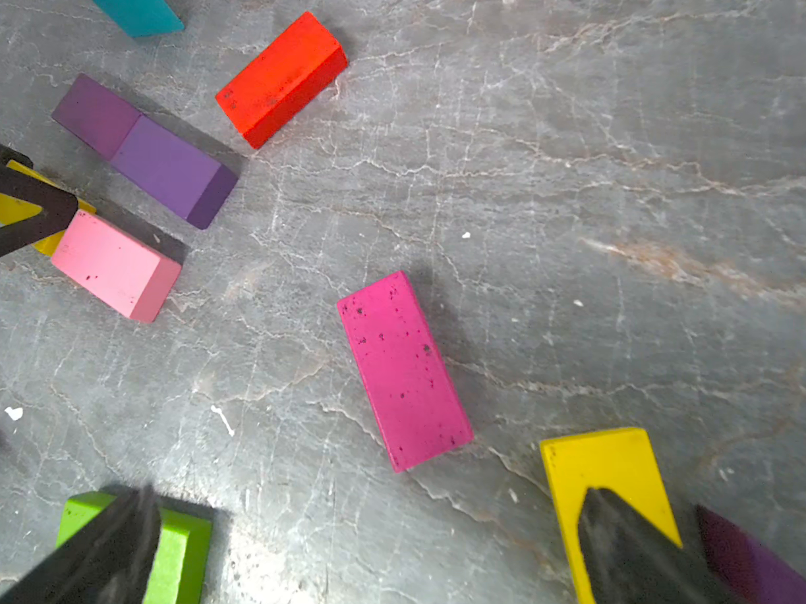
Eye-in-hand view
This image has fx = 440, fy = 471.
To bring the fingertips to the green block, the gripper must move 7.0 centimeters to the left, 8.3 centimeters down and 2.8 centimeters forward.
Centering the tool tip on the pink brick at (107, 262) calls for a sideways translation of 12.3 centimeters to the left.
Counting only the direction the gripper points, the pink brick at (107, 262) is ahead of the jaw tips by 12.0 centimeters.
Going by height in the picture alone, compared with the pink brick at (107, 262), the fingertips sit lower.
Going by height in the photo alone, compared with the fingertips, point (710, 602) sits lower.
